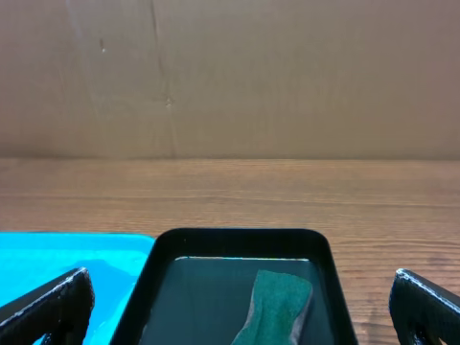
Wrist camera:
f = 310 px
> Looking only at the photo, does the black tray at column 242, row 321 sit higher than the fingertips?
No.
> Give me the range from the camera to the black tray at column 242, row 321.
The black tray at column 242, row 321 lies at roughly 29.2 centimetres from the camera.
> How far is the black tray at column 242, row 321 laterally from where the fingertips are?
Lining my fingers up with the black tray at column 242, row 321 takes a sideways move of 0.2 centimetres to the right.
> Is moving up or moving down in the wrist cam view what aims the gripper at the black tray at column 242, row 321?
In image space, the end effector points at the black tray at column 242, row 321 after moving down.
